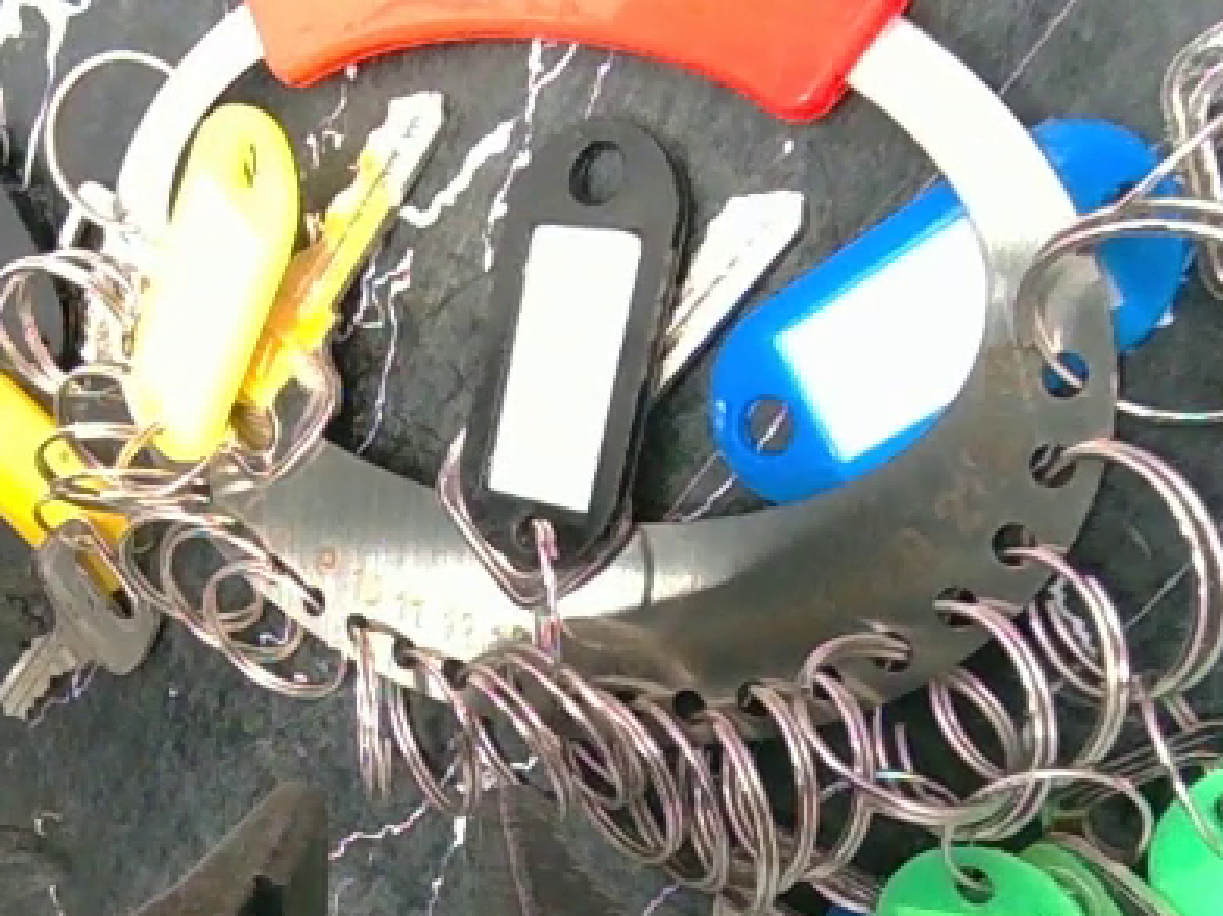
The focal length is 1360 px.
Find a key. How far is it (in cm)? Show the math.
Pixel: (320, 276)
Edges: (239, 430), (422, 95)
Size in the image = sqrt((422 - 239)^2 + (430 - 95)^2) = 382 px
Real size: about 4.8 cm
Depth = focal length * real size / size in the image = 1360 * 4.8 / 382 = 17.1 cm
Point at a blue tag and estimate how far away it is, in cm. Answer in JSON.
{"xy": [846, 357], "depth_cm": 13.4}
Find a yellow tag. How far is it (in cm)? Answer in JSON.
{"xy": [226, 245], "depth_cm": 16.7}
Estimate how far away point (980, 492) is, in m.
0.13
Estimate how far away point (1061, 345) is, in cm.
12.1
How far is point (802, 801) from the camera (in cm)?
14.5
